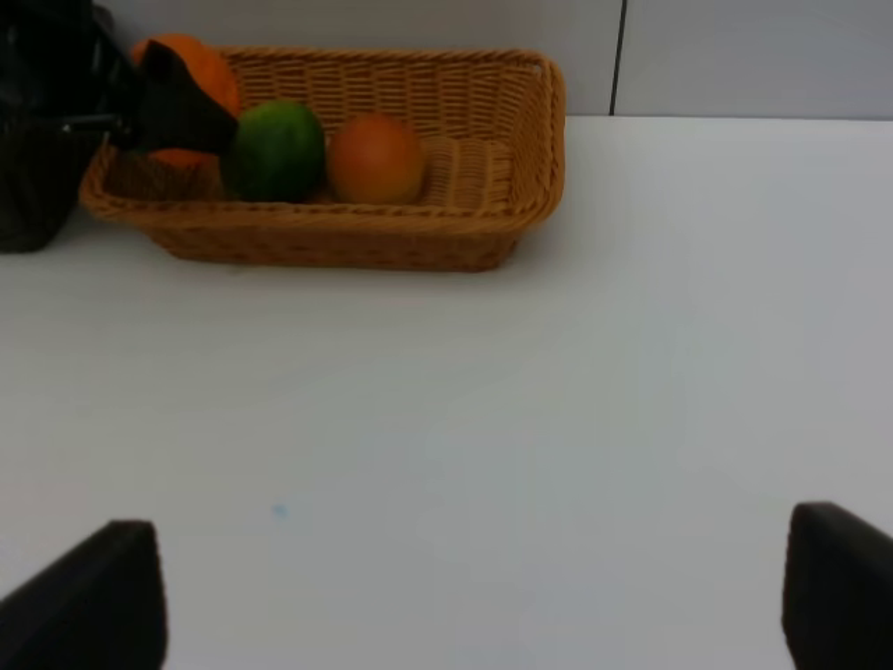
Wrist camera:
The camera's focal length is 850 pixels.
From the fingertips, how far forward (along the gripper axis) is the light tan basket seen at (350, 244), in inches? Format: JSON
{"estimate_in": 16.0}
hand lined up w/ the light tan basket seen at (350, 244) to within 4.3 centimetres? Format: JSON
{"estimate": false}
